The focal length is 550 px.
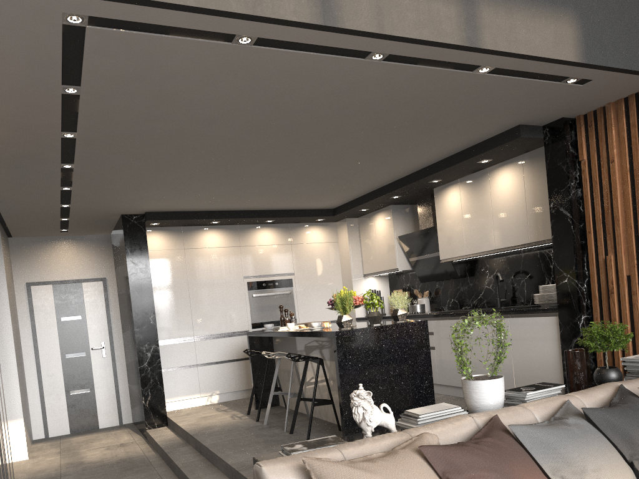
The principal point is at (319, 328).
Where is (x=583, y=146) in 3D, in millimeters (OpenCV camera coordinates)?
(2065, -1427, 4279)

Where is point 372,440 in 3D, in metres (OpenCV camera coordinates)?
(0.21, 0.45, 2.18)

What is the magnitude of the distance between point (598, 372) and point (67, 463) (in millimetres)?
5041

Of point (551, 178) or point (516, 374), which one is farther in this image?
point (516, 374)

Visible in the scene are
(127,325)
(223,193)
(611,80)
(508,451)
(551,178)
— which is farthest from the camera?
(127,325)

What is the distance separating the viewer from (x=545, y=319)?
4.68 meters

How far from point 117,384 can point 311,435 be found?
3.88 metres

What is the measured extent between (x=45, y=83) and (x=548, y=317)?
4.01 meters

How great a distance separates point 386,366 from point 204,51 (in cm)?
273

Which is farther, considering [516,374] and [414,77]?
[516,374]

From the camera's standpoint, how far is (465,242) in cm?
574

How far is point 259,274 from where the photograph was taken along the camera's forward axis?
7366 mm

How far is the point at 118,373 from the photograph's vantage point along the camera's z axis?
759 centimetres

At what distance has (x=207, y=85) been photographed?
3.05 m

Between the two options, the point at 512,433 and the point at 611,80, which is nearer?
the point at 512,433

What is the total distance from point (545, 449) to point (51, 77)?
9.52 feet

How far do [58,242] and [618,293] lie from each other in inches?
260

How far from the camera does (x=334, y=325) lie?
17.9 feet

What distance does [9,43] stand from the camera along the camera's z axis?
94.5 inches

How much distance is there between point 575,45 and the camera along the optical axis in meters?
3.23

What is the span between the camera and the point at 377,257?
7.33 meters

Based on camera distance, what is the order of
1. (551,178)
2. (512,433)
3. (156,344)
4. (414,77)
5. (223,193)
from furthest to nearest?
(156,344), (223,193), (551,178), (414,77), (512,433)

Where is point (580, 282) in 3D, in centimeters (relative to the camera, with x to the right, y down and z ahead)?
(209, -36, 437)
